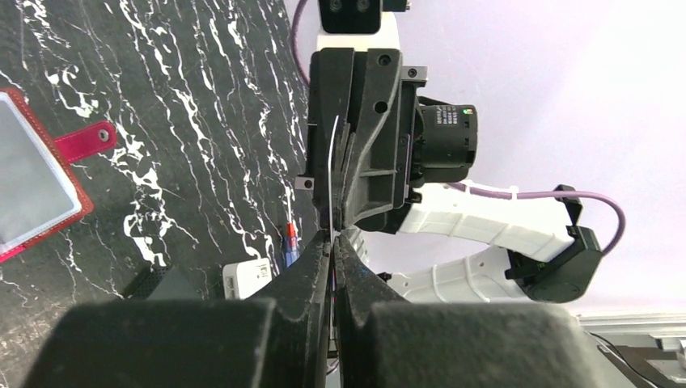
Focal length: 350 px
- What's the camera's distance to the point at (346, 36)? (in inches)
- 9.5 in
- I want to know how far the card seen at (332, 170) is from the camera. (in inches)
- 6.9 in
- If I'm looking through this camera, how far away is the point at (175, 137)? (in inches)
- 15.5 in
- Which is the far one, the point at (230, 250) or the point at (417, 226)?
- The point at (230, 250)
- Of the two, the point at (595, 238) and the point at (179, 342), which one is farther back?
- The point at (595, 238)
